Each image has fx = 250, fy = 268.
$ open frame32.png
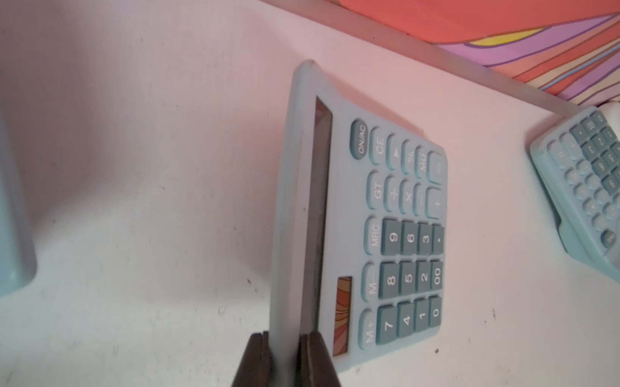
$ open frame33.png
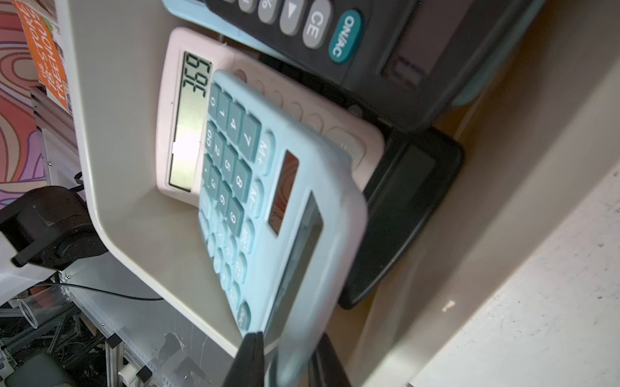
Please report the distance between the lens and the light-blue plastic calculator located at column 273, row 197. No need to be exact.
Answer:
0.11 m
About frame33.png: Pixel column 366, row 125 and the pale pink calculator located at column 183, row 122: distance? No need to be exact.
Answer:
0.12 m
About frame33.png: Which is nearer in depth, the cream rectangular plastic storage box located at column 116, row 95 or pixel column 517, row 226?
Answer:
pixel column 517, row 226
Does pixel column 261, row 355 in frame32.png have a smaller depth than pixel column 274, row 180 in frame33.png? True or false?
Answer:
true
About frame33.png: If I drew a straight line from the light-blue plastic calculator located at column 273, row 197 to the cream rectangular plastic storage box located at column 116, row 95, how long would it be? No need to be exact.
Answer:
0.13 m
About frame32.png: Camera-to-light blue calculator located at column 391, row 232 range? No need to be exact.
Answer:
0.14 m
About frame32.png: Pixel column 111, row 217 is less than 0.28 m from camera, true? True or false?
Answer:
true
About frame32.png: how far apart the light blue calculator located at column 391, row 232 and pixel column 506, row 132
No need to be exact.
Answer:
0.18 m
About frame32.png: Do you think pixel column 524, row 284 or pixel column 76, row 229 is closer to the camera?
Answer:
pixel column 76, row 229
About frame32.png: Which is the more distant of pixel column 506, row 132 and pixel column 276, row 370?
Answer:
pixel column 506, row 132
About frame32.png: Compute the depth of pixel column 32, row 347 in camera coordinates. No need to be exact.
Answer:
0.10 m
